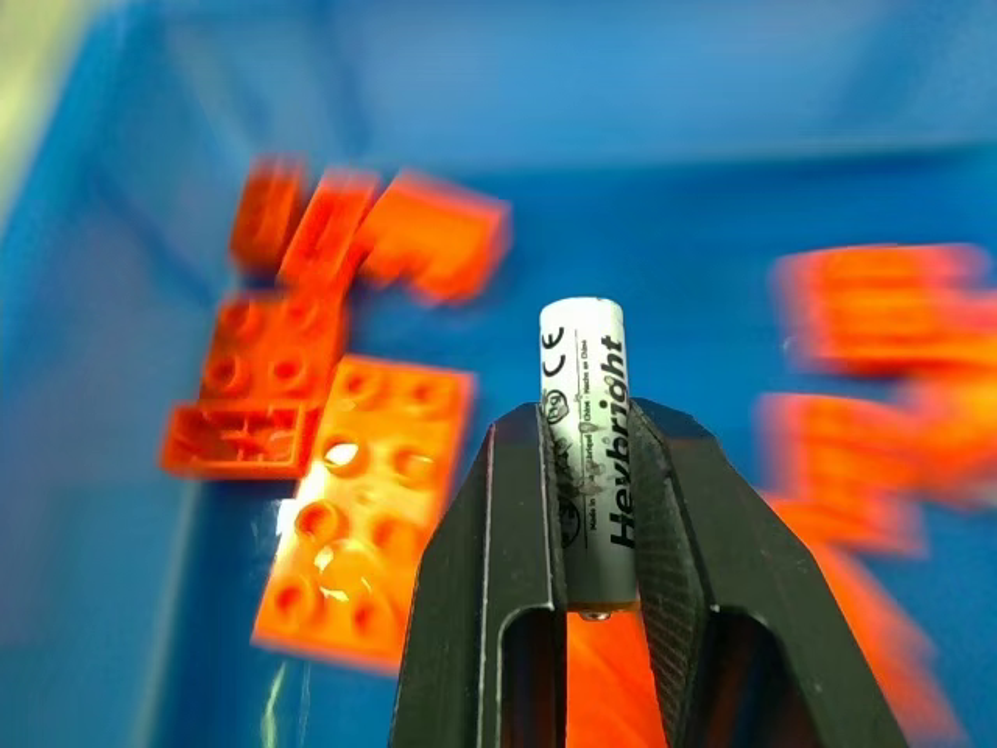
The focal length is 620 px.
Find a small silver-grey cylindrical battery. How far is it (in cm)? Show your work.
Position in the image: (586, 435)
Edges: (581, 297), (593, 617)
Apparent size = √((593 − 581)² + (617 − 297)²) = 320 px
Real size ≈ 5.3 cm
Depth = focal length × real size ÷ apparent size = 620 × 5.3 ÷ 320 = 10.3 cm
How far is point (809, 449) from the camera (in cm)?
14.3
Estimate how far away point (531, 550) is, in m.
0.06
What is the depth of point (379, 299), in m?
0.17
